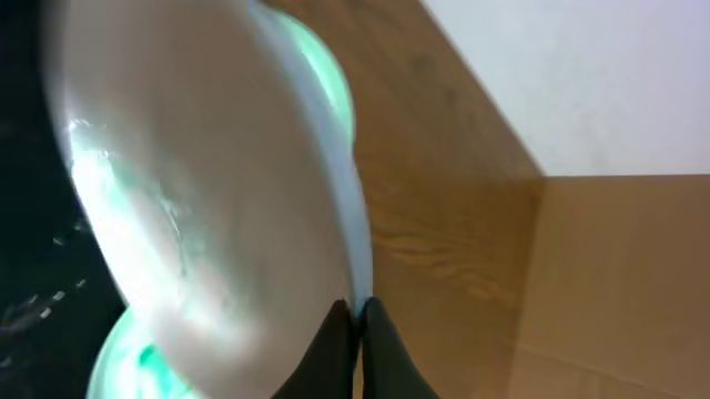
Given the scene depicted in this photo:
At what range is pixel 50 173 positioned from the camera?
0.747 ft

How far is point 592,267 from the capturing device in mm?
703

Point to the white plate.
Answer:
[212,188]

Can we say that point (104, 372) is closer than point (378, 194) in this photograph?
Yes

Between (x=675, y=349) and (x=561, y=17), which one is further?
(x=675, y=349)

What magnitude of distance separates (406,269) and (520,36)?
1.222 ft

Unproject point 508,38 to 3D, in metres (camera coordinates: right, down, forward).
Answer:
(0.228, -0.233, 0.520)

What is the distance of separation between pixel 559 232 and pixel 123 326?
0.802 meters

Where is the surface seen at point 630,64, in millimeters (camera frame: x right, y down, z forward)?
(395, -189, 504)

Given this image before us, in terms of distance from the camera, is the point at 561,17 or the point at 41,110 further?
the point at 561,17

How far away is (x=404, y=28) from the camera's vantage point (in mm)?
505

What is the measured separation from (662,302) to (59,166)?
0.845m

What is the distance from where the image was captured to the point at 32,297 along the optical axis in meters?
0.223

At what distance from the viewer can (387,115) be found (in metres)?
0.480

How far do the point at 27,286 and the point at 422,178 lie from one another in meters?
0.450

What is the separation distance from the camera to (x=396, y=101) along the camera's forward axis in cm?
49.3

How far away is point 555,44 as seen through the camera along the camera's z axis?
0.507 meters

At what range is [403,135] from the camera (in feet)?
1.656
